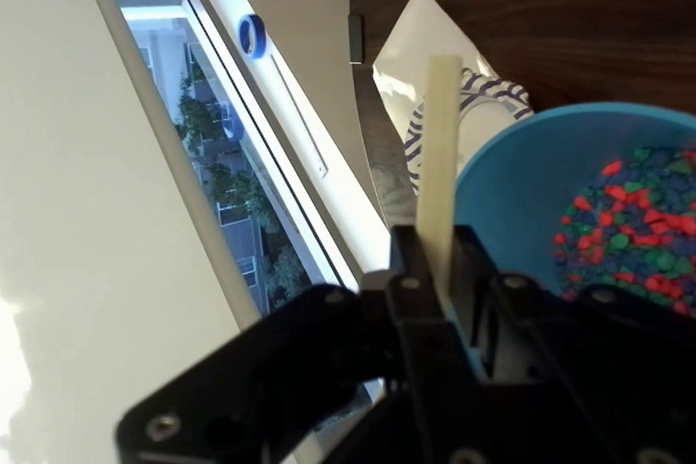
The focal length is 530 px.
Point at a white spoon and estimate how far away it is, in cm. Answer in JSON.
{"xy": [441, 139], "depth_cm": 15.9}
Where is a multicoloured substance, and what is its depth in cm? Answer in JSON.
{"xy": [671, 233], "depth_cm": 22.3}
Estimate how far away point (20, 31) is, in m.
0.996
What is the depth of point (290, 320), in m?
0.112
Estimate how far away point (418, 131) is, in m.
0.468
